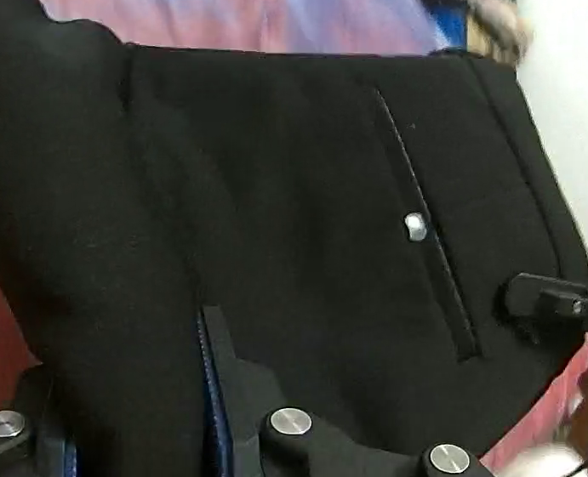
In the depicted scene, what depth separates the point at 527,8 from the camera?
77.07 inches

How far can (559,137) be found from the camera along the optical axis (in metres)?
1.93

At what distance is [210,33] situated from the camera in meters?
0.44

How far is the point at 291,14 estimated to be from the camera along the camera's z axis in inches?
22.25

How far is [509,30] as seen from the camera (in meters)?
1.84

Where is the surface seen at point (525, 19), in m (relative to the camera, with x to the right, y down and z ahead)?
(1.055, -0.873, 1.972)

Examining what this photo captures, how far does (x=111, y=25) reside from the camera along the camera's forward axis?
356 mm

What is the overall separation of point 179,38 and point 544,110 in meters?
1.97

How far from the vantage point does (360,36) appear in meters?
0.68

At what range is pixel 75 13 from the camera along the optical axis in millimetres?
335

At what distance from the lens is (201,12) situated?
1.443ft

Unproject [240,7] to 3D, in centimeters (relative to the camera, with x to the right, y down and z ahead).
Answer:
(-4.5, -23.0, 49.0)

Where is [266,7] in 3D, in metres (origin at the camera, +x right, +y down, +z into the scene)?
(-0.020, -0.248, 0.531)
